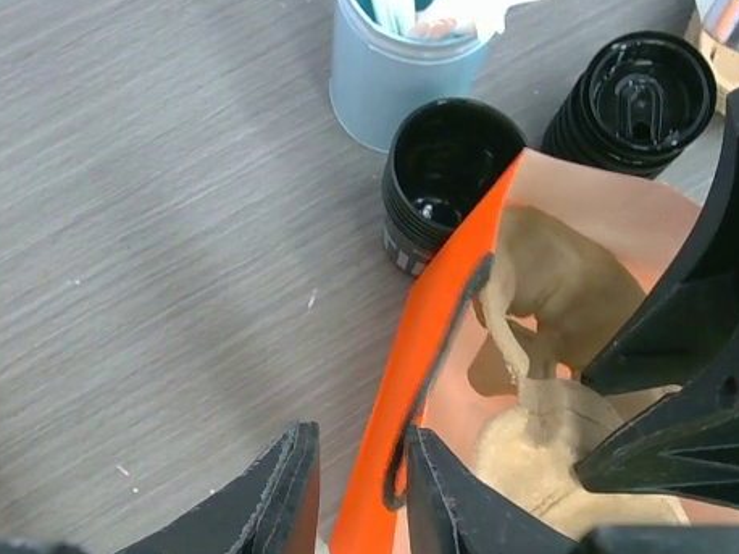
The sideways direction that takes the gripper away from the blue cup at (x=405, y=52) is left.
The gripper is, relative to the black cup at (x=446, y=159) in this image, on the left.
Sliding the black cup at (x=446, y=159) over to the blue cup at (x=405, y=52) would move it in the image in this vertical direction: up.
